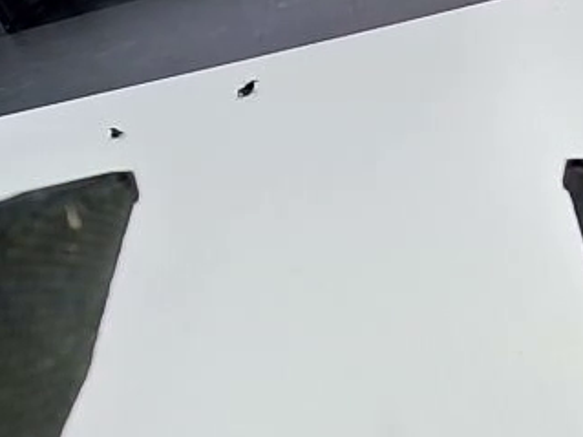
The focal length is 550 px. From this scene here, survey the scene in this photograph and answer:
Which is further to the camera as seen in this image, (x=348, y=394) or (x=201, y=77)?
(x=201, y=77)

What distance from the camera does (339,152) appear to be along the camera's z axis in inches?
12.36

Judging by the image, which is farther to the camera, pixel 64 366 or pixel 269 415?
pixel 269 415

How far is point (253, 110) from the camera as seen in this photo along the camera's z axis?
15.43 inches

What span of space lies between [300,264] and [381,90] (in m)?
0.161

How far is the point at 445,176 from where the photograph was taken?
27.1 cm

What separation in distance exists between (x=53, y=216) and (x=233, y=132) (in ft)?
0.998

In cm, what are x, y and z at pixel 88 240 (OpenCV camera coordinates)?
(-3.0, 0.3, 8.4)

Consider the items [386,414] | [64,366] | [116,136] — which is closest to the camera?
[64,366]

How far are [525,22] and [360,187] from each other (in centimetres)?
20.5

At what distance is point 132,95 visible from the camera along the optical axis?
0.477m

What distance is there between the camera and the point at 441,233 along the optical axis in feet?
0.791

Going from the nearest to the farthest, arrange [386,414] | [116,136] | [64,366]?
[64,366]
[386,414]
[116,136]

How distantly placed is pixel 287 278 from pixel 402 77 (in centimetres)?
18.6

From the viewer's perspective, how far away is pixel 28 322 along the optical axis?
0.069 metres

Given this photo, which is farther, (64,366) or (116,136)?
(116,136)

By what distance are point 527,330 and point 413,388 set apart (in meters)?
0.044

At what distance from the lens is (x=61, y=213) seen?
0.077 metres

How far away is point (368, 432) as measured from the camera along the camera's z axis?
0.603 ft

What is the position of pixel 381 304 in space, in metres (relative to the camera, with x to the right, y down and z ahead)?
(0.036, 0.034, 0.222)

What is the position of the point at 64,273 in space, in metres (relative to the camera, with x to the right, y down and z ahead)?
(-0.031, 0.007, 0.078)

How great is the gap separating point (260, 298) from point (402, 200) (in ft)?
0.272

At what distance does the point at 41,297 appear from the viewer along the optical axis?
0.237ft
